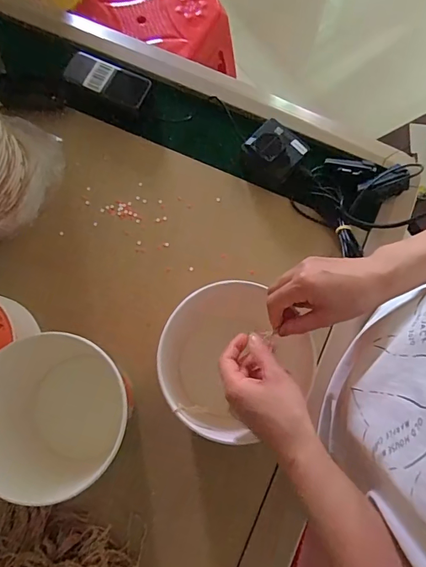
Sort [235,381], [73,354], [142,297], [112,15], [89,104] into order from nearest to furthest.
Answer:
[235,381] → [73,354] → [142,297] → [89,104] → [112,15]

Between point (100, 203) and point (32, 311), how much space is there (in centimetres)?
18.1

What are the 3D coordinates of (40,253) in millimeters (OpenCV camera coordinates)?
(-241, -42, 582)

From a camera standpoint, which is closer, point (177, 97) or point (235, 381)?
point (235, 381)

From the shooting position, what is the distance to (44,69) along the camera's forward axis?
0.667m

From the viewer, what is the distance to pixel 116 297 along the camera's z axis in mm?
570

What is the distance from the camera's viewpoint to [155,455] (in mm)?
536

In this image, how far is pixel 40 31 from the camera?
67.6 centimetres

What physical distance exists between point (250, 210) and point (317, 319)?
10.22 inches

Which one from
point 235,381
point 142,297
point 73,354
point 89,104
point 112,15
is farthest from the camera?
point 112,15

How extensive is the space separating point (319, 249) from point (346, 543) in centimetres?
37.7

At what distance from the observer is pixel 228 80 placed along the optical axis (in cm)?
65.5

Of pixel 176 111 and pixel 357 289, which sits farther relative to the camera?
pixel 176 111

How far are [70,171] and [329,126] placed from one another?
1.318ft

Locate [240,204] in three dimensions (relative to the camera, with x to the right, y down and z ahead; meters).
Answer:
(0.042, -0.118, 0.609)

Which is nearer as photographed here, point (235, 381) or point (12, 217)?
point (235, 381)

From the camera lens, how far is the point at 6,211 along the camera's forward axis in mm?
582

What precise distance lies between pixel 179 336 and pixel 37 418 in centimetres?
18.1

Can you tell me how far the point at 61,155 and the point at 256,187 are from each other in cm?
28.8

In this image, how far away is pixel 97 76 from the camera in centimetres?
61.3

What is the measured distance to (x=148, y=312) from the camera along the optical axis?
570 mm

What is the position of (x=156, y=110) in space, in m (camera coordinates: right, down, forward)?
(-0.085, -0.265, 0.624)

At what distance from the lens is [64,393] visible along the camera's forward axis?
0.472 meters
